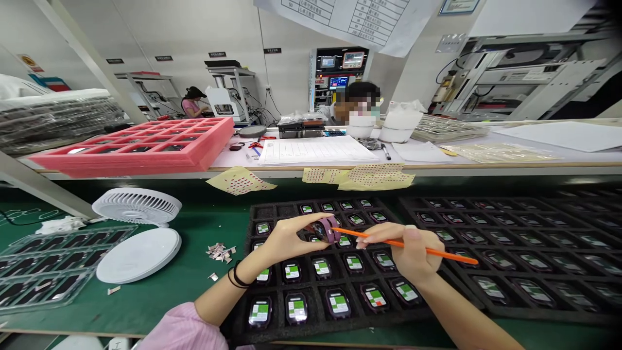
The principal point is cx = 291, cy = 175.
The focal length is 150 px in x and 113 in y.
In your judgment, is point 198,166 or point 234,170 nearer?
point 198,166

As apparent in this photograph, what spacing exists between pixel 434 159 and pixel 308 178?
0.32 metres

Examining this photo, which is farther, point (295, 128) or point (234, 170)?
point (295, 128)

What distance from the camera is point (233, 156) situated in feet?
1.45

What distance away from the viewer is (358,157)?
391mm

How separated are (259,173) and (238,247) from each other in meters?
0.28

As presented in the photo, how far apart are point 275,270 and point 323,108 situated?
118.0cm

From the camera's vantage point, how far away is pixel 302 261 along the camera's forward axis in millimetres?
354

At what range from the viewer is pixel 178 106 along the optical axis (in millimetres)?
2910

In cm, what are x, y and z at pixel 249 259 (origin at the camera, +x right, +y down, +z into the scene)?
(-6.7, 17.9, 25.0)

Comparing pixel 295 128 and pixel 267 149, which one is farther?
pixel 295 128

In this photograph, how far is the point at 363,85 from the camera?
825mm

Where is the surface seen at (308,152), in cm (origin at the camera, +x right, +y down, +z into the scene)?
(4.9, -8.9, 43.4)

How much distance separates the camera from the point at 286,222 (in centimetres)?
23.9

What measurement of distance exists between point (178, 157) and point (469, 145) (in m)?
0.76

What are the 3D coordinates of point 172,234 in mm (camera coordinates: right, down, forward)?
(-331, 216, 431)

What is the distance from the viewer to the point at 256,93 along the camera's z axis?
9.153 feet

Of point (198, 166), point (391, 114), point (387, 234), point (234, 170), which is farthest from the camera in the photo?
point (391, 114)

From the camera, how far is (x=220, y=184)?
440 millimetres

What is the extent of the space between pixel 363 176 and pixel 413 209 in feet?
0.85

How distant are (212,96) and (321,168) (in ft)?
7.85

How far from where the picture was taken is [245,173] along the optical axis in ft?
1.32

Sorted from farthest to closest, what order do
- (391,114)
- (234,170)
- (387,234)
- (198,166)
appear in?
1. (391,114)
2. (234,170)
3. (198,166)
4. (387,234)
